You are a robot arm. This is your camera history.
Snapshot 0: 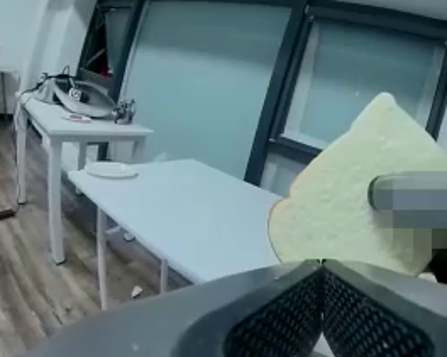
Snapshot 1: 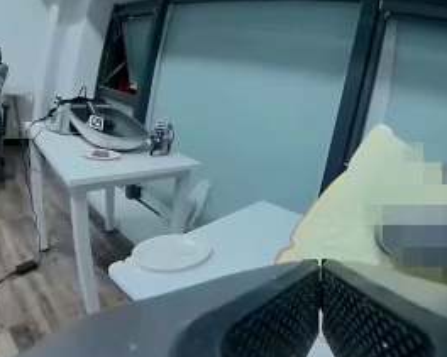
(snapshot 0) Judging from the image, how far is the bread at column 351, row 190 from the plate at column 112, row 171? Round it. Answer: 89 cm.
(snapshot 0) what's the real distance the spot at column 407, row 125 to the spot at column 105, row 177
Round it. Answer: 89 cm.
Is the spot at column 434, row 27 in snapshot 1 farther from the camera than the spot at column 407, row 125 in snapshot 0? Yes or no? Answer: Yes.
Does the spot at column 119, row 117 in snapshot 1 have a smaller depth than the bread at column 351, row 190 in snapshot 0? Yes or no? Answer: No.
